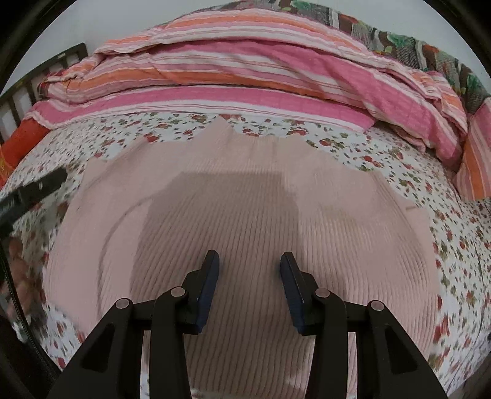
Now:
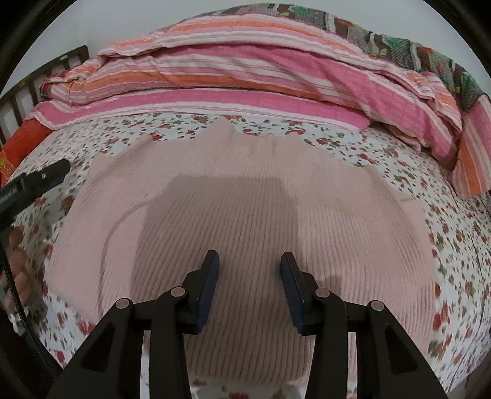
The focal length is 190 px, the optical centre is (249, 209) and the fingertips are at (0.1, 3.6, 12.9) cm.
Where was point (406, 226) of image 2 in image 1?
[410, 234]
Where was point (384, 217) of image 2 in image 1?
[387, 223]
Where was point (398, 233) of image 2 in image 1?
[401, 240]
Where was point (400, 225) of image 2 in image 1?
[403, 233]
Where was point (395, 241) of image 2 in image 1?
[397, 248]
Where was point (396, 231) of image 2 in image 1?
[399, 239]
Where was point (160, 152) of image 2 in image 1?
[156, 153]
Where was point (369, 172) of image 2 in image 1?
[373, 176]
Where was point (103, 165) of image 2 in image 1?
[99, 169]
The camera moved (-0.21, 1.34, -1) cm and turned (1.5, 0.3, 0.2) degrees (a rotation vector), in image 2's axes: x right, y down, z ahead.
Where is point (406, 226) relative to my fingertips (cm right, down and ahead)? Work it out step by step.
Same point in image 1: (410, 234)
Lens distortion: too large to triangulate
Depth ≈ 13.9 cm
Right of the camera ≈ 15.5 cm
Down from the camera ≈ 1.6 cm
Offset = (right, down, depth) - fingertips = (15.5, 1.6, 13.9) - (0.1, 3.6, 12.9) = (15.4, -2.0, 1.0) cm
Between the fingers? no
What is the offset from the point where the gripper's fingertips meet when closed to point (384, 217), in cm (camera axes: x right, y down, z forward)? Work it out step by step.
Same point in image 1: (387, 223)
Lens distortion: too large to triangulate
Depth ≈ 15.0 cm
Right of the camera ≈ 13.1 cm
Down from the camera ≈ 0.8 cm
Offset = (right, down, depth) - fingertips = (13.1, 0.8, 15.0) - (0.1, 3.6, 12.9) = (13.0, -2.8, 2.1) cm
Between the fingers? no
